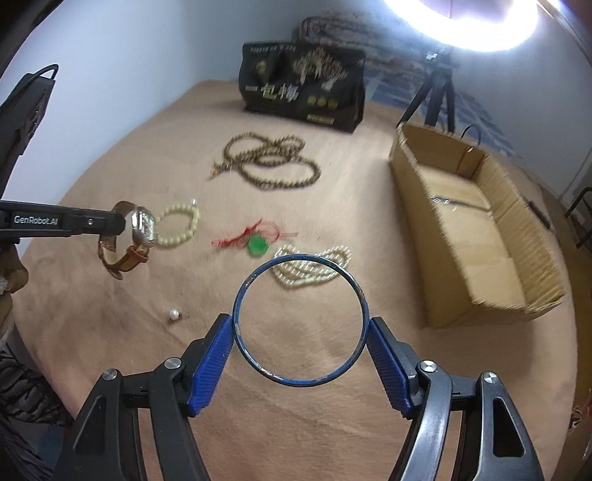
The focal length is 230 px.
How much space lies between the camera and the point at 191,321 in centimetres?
17.4

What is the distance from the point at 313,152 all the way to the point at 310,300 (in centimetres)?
21.7

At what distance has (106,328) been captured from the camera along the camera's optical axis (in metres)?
0.163

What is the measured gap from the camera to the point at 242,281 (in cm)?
19.6

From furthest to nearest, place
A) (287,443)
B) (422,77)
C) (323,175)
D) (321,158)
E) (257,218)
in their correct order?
(422,77), (321,158), (323,175), (257,218), (287,443)

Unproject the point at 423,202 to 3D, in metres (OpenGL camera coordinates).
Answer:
(0.113, 0.035, -0.183)

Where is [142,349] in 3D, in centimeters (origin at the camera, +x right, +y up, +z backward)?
(-13.6, -9.3, -15.6)

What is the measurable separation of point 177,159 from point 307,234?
24.6 cm

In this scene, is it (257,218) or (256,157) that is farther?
(256,157)

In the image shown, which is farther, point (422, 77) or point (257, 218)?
point (422, 77)

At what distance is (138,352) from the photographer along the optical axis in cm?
15.4

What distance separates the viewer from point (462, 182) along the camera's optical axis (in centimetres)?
28.8

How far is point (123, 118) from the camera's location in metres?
0.383

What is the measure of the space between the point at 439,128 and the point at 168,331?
0.611m

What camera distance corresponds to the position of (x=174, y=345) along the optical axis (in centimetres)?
16.1

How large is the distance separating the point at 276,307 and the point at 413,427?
14.8cm

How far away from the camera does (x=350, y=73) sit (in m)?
0.292
